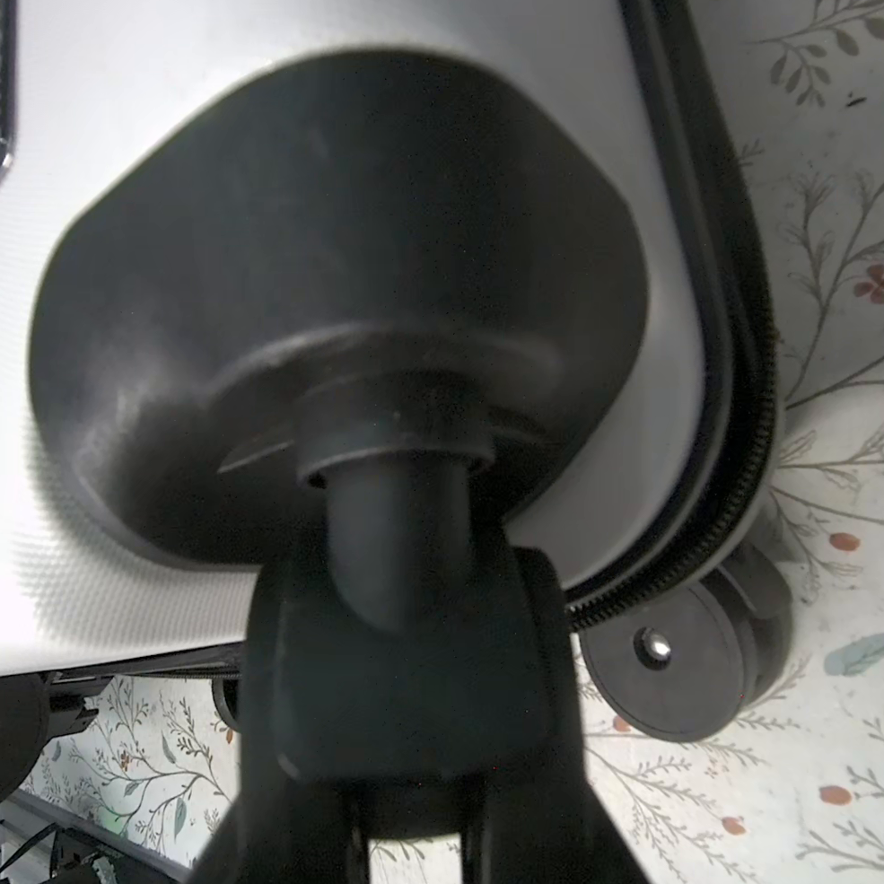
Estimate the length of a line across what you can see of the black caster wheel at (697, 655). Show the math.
Physical span ≈ 6.7 cm
Edge pixels: (611, 704), (789, 604)
Apparent span = √((789 - 611)² + (704 - 604)²) = 204 px
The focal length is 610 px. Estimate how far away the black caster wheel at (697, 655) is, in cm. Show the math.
Depth = focal length · physical span / apparent span = 610 · 6.7 / 204 = 20.0 cm
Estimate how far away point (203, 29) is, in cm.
6.9
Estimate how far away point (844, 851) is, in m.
0.20
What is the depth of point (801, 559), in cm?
20.7
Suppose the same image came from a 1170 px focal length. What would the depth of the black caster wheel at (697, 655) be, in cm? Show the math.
Depth = focal length · physical span / apparent span = 1170 · 6.7 / 204 = 38.4 cm
